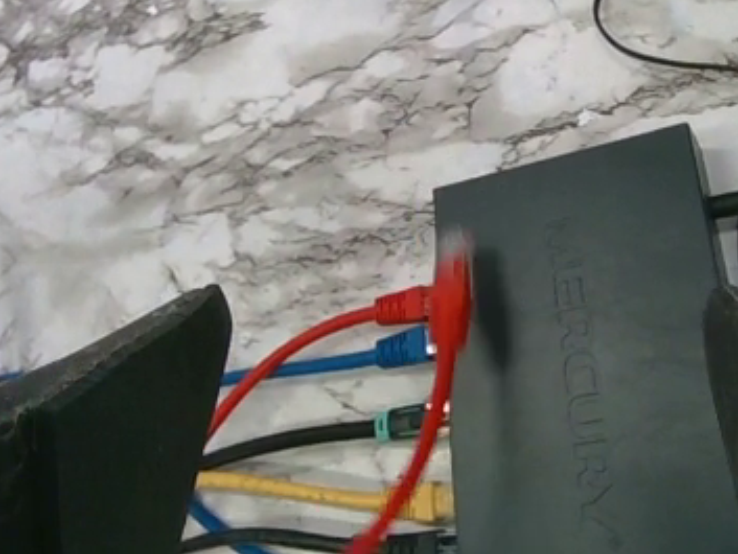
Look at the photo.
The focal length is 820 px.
distance camera to pixel (705, 141):
28.6 cm
closest between pixel (674, 256) and pixel (189, 78):
pixel (674, 256)
3D distance between pixel (569, 383) and pixel (423, 197):
11.4 cm
camera distance difference pixel (423, 197) vs pixel (509, 254):
5.6 cm
